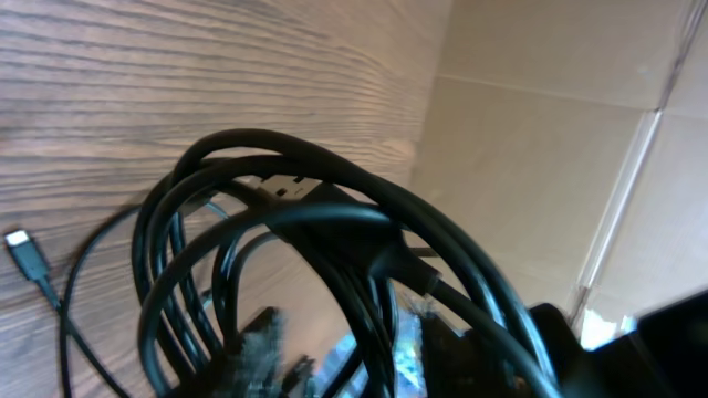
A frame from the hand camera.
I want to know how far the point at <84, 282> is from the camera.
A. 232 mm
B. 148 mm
A. 232 mm
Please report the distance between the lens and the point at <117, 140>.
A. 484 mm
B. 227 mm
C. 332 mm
B. 227 mm
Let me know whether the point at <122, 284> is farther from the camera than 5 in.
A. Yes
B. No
A. Yes
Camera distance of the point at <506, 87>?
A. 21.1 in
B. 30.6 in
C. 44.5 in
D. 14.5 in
B. 30.6 in
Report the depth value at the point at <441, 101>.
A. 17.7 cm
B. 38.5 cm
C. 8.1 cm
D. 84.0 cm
D. 84.0 cm
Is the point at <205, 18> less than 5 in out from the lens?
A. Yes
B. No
B. No
